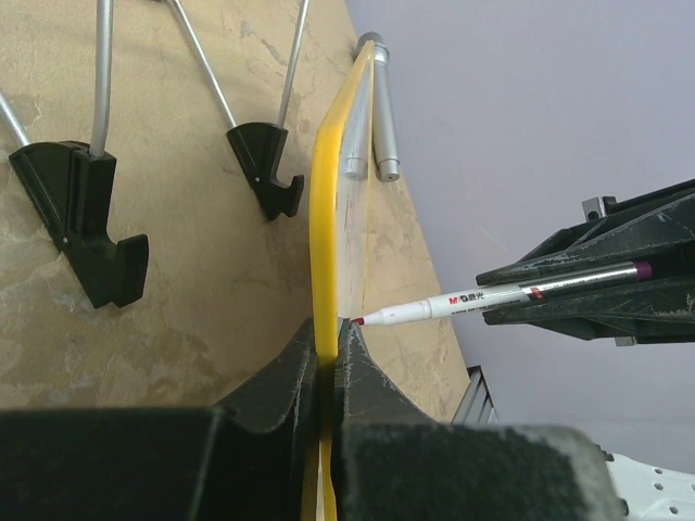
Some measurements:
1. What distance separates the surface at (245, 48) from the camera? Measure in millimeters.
About 360 millimeters.
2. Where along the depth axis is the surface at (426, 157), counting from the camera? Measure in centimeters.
About 67.5 centimeters.
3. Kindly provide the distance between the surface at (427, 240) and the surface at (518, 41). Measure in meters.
About 0.318 meters.
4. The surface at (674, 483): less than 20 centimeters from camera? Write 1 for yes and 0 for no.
0
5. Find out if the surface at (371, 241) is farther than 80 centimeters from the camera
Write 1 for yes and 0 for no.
0
